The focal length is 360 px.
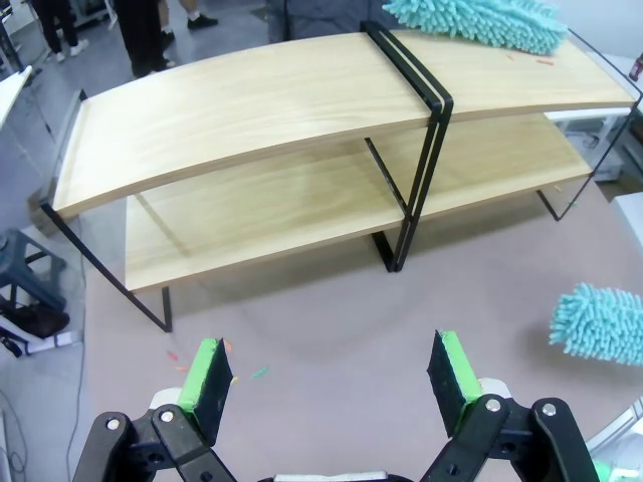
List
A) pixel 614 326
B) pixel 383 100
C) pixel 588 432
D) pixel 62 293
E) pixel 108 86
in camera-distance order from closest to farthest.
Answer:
pixel 383 100 → pixel 614 326 → pixel 588 432 → pixel 62 293 → pixel 108 86

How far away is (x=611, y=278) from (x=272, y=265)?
27.83 inches

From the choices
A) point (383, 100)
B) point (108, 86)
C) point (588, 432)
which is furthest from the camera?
point (108, 86)

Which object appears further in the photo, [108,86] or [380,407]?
[108,86]

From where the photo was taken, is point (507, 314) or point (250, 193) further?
point (507, 314)

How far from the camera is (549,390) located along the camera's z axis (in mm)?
507

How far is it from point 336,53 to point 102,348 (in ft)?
2.014

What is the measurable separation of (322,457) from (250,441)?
11.0 centimetres

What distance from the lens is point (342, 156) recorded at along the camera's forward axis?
56.2 centimetres

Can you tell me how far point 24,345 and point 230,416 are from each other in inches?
57.20

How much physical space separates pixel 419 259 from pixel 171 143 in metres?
0.465

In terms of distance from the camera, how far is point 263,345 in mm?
569

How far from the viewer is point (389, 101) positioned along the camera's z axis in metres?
0.352

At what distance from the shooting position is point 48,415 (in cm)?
110.4

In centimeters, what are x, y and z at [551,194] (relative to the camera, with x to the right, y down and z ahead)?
(52.0, -11.8, 70.9)

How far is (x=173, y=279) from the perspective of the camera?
1.496 ft

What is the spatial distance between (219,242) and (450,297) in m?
0.392

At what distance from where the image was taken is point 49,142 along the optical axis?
5.959 feet

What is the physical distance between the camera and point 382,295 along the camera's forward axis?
0.608m

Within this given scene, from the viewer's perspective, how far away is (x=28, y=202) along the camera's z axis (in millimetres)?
1459

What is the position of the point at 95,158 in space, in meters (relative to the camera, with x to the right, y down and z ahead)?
(-0.241, -0.095, 0.331)

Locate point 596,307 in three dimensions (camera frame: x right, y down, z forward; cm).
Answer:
(39.4, 8.8, 41.3)
